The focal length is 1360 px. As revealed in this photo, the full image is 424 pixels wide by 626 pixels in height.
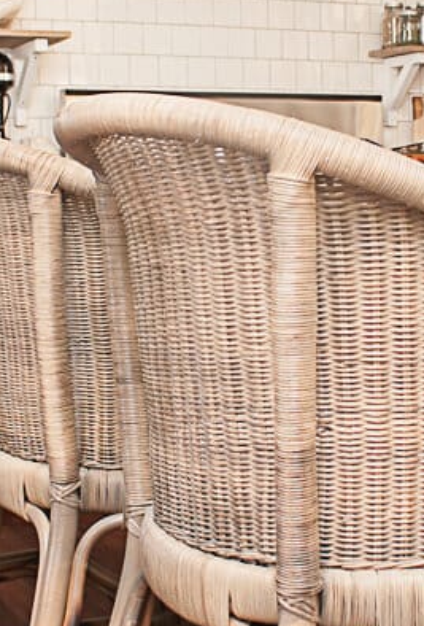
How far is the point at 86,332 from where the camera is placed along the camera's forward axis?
1680 mm

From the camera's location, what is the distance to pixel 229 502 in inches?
48.4

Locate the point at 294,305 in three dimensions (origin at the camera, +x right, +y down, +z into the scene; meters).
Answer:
(0.07, -0.01, 1.11)

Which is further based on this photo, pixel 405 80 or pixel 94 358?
pixel 405 80

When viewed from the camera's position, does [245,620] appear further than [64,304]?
No

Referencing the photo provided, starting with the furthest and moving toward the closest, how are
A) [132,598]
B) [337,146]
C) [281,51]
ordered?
1. [281,51]
2. [132,598]
3. [337,146]

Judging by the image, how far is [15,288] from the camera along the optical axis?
1.75 metres

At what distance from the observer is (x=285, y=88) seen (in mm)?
5315

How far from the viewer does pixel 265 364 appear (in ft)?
3.80

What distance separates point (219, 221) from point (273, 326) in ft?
0.35

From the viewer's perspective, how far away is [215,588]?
48.6 inches

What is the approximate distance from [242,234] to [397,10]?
4.41 meters

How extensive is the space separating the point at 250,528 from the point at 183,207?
11.4 inches

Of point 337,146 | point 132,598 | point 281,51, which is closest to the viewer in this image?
point 337,146

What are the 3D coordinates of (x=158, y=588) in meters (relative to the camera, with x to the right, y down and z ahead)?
(-0.05, 0.26, 1.33)

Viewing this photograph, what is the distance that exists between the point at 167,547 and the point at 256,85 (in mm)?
4119

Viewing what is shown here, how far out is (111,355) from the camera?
1.59m

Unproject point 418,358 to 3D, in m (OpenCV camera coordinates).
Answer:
(0.17, 0.04, 1.14)

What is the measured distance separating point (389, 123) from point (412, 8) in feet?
1.53

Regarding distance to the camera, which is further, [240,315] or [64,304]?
[64,304]

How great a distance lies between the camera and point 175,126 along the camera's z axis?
1.13m

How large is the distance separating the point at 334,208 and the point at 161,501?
391 millimetres

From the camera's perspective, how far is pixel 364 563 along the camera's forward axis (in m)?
1.17
